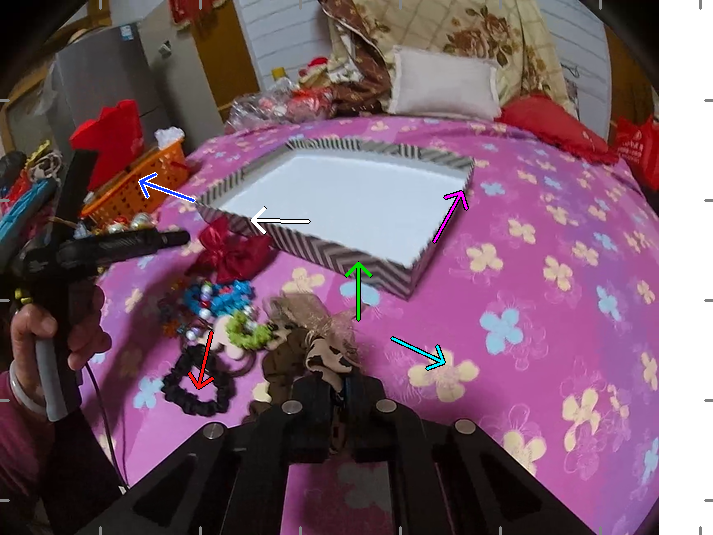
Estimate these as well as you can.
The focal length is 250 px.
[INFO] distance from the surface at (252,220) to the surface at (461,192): 22.0 cm
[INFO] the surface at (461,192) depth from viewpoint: 22.9 cm
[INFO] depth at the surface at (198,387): 17.5 cm
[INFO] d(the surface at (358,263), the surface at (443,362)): 9.5 cm
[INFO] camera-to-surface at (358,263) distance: 19.1 cm
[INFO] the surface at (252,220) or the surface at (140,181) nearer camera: The surface at (252,220)
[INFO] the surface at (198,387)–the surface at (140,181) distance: 53.0 cm
